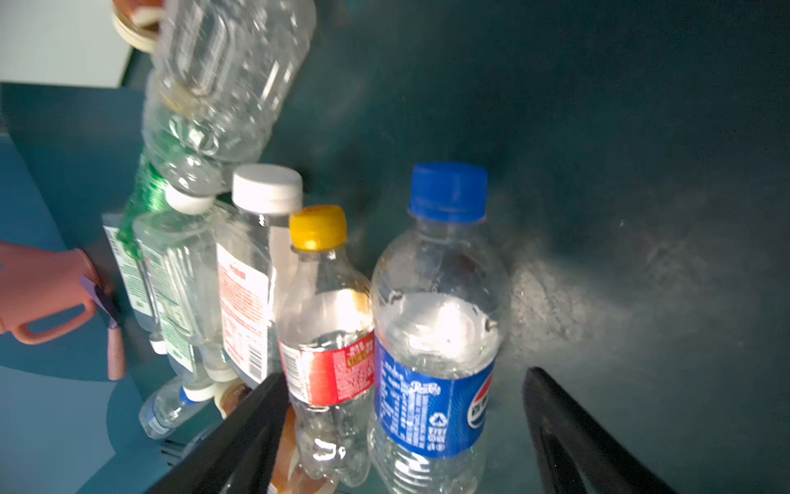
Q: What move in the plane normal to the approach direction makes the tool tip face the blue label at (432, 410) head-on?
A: 0.016 m to the right; 0.026 m down.
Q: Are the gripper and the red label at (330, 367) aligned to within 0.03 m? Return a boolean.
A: False
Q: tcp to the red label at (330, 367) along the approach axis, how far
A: 0.036 m.
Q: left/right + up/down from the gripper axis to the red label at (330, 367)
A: 0.033 m to the left; 0.037 m down.
